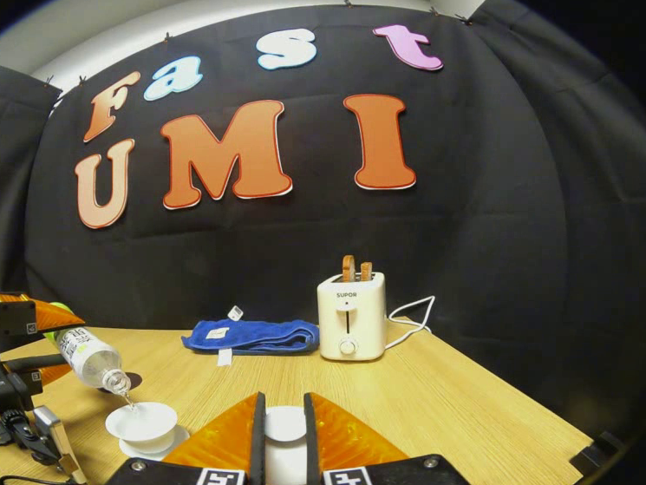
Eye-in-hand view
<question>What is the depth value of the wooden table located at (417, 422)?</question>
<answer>Depth: 24.1 cm.</answer>
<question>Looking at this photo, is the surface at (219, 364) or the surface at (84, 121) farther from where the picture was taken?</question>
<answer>the surface at (84, 121)</answer>
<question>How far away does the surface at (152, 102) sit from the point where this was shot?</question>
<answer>Looks like 68.3 cm.</answer>
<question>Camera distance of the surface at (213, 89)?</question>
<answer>Around 67.1 cm.</answer>
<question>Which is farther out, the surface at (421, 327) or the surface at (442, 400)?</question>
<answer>The surface at (421, 327) is the farther one.</answer>
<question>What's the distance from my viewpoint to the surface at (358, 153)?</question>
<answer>Maybe 63.9 cm.</answer>
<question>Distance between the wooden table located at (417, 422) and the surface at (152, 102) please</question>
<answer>About 111.4 cm.</answer>
